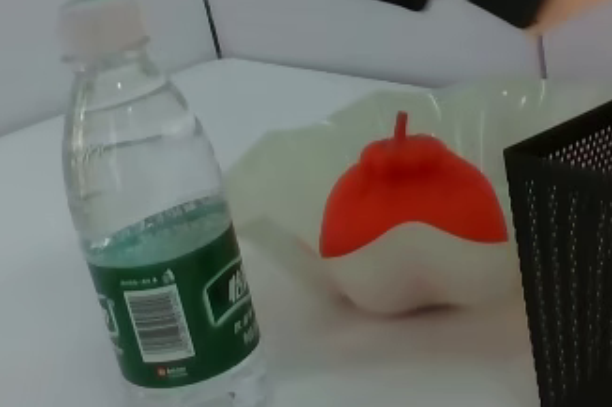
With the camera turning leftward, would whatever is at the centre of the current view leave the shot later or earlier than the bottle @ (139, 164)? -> earlier
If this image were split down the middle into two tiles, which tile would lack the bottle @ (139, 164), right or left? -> right
